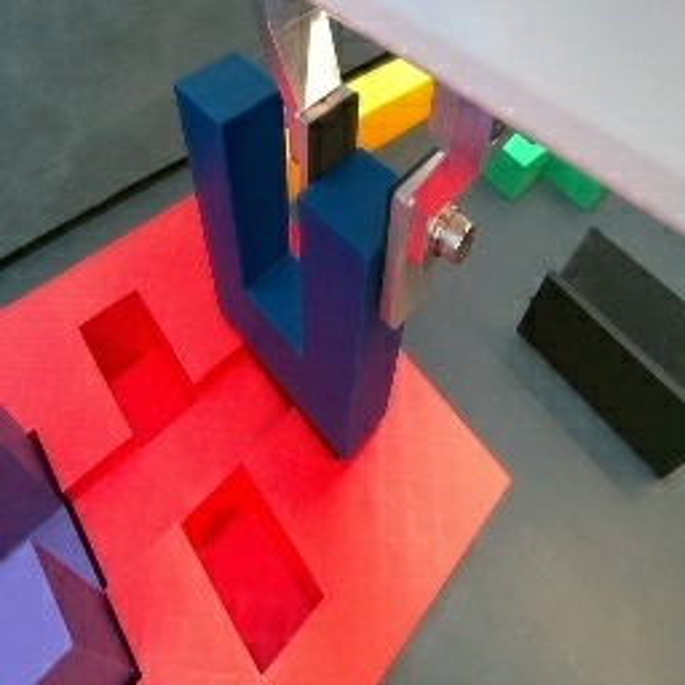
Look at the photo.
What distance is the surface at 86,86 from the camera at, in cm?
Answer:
32.0
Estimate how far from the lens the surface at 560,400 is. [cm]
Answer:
29.9
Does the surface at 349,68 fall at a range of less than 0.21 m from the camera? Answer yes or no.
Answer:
no
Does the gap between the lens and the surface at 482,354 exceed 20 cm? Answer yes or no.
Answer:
yes
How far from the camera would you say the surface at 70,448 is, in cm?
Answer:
19.6
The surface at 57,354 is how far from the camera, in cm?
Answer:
21.7
